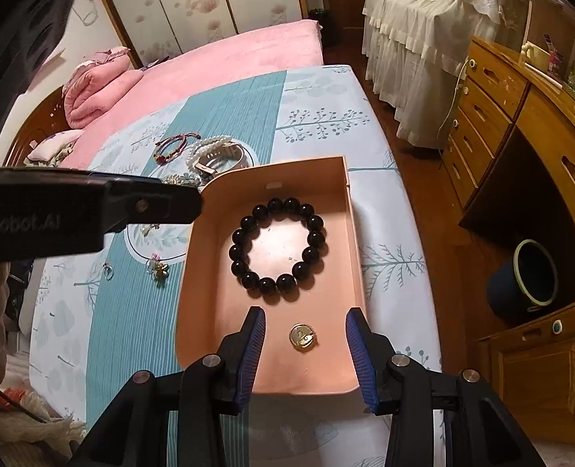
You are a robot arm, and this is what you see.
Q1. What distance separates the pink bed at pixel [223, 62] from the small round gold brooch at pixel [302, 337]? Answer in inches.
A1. 50.6 in

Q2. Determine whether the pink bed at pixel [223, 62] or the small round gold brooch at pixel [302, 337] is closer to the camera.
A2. the small round gold brooch

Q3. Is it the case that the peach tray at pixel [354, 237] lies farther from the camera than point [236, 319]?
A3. no

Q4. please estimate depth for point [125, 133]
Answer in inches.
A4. 19.2 in

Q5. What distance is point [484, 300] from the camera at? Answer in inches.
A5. 27.4 in

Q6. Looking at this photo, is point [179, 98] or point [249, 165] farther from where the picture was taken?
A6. point [179, 98]

